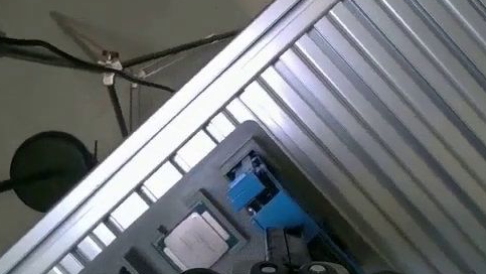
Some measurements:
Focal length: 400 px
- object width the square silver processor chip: 4.2 centimetres
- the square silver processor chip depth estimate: 31.7 centimetres
